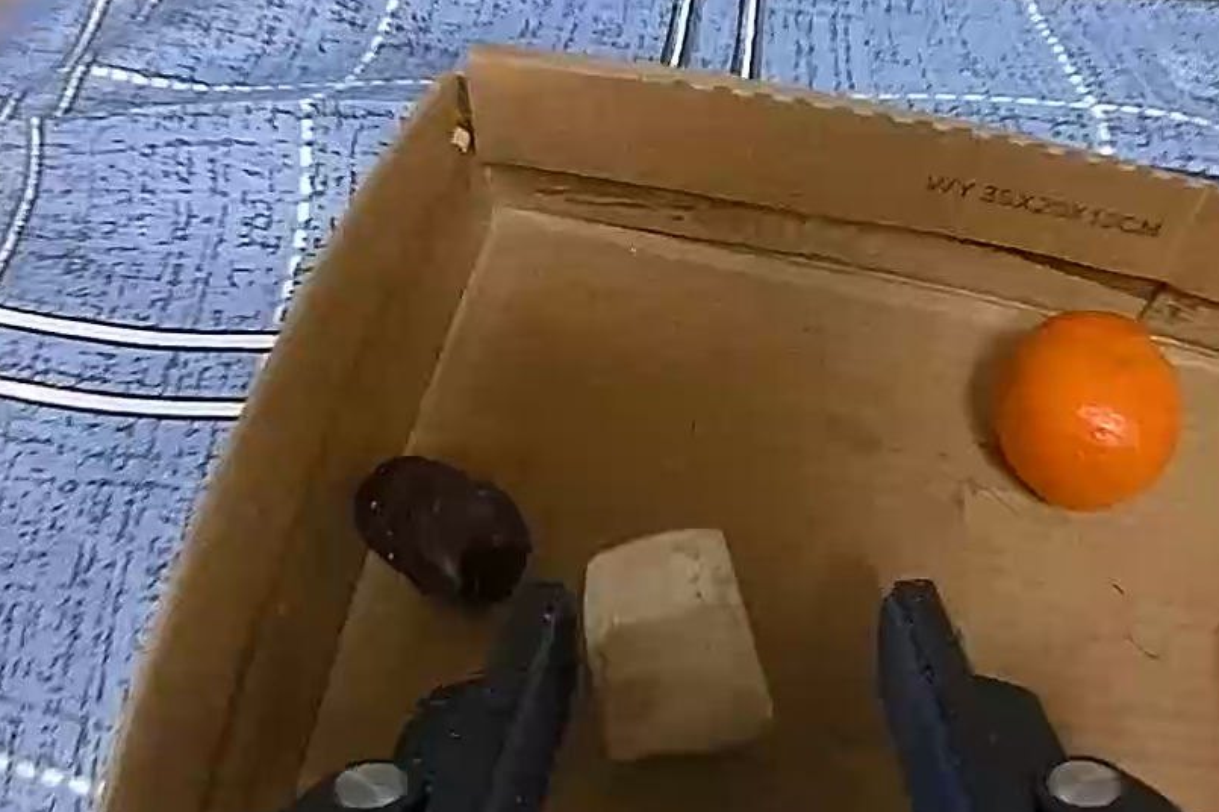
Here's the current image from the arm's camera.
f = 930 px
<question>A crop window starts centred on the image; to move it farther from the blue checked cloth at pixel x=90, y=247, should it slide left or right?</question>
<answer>right</answer>
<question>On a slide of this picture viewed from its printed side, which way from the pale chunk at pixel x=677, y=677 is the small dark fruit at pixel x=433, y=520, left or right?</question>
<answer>left</answer>
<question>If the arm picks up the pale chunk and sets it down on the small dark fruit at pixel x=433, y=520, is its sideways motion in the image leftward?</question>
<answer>yes</answer>
